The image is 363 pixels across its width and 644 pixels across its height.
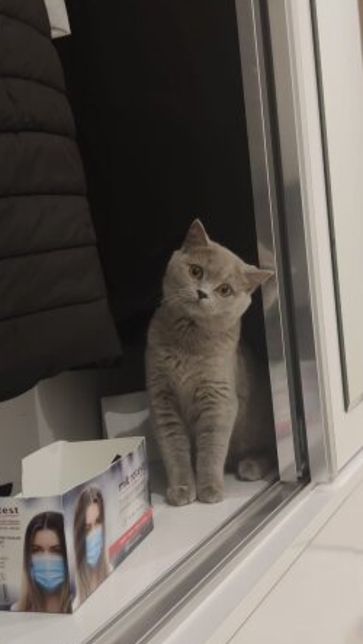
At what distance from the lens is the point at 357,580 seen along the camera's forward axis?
97 centimetres

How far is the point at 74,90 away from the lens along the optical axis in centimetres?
104

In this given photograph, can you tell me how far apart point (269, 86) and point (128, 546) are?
24.5 inches

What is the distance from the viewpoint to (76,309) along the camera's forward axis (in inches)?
28.1

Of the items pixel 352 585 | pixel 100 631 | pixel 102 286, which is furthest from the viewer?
pixel 352 585

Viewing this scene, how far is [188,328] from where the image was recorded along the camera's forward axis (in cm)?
98

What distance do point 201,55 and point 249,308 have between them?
0.38 m

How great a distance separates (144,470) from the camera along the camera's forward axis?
831mm

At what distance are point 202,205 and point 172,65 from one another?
21cm

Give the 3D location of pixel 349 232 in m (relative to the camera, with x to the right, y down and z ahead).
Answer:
(0.27, -0.14, 1.12)

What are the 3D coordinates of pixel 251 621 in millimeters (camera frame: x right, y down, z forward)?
(69, 293, 682)

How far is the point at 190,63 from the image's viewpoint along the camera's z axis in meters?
1.03

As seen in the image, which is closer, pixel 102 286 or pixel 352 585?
pixel 102 286

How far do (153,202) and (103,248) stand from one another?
0.11m

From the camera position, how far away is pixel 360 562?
3.24 ft

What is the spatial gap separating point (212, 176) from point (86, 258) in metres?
0.38

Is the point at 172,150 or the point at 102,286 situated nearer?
the point at 102,286

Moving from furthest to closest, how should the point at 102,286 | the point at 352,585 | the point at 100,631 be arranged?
the point at 352,585 → the point at 102,286 → the point at 100,631

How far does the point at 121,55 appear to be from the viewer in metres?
1.02

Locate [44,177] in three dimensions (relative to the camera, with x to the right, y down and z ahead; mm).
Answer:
(-137, -144, 685)

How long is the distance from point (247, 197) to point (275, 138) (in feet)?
0.36

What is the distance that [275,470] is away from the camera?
1.01m
